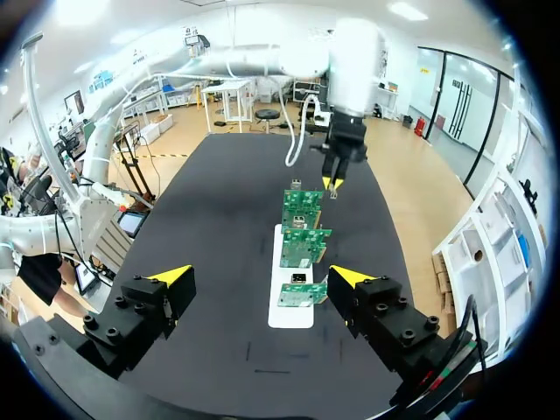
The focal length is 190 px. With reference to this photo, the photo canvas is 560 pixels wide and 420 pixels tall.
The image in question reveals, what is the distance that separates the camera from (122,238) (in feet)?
1.955

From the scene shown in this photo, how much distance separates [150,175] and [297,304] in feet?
7.441

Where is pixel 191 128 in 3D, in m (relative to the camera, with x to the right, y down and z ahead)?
(-1.324, -1.304, 2.767)

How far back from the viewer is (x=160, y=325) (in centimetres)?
6.1

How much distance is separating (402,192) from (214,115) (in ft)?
10.536

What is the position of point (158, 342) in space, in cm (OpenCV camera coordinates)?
(-20.5, 25.7, 22.6)

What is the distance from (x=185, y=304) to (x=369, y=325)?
0.333 feet

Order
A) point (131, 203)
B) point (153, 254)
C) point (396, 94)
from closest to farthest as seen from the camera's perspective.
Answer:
point (153, 254) < point (131, 203) < point (396, 94)

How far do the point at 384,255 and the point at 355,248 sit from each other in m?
0.076

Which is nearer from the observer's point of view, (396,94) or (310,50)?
(310,50)

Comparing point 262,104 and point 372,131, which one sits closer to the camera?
point 372,131

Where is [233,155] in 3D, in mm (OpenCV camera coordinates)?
(-130, -180, 649)

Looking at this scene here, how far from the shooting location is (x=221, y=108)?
3.391 meters

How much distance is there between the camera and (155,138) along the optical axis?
8.579ft

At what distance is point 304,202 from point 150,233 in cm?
39.2

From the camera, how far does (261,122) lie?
110.92 inches

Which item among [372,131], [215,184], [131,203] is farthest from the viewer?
[372,131]

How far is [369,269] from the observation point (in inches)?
13.13

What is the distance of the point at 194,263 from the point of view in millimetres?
356

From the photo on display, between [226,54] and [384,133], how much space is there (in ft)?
10.950

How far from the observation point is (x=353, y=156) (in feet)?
1.017

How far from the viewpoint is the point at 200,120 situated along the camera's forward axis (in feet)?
9.816

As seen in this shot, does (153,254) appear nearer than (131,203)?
Yes
